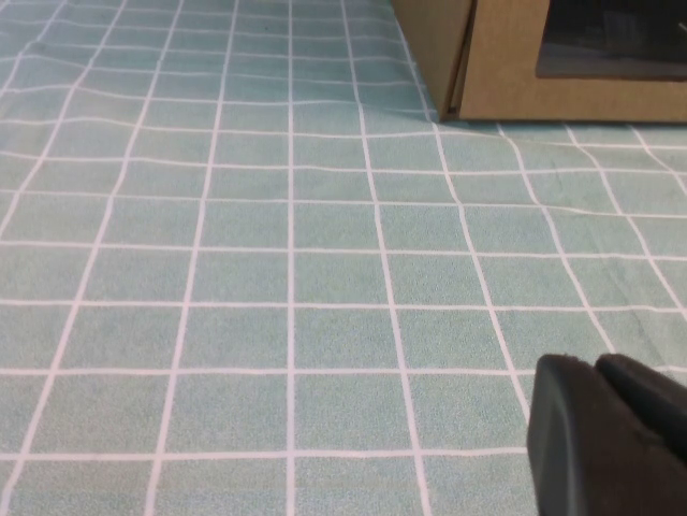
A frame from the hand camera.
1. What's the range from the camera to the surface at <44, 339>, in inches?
Its depth is about 10.9 in.
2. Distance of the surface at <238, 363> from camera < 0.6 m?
yes
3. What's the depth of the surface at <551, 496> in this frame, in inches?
Its depth is about 4.1 in.
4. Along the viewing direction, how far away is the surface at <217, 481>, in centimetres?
About 23.2 cm.
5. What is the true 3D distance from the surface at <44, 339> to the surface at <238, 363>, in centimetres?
The distance is about 8.2 cm.
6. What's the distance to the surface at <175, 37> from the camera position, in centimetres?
Somewhere near 51.4 cm.
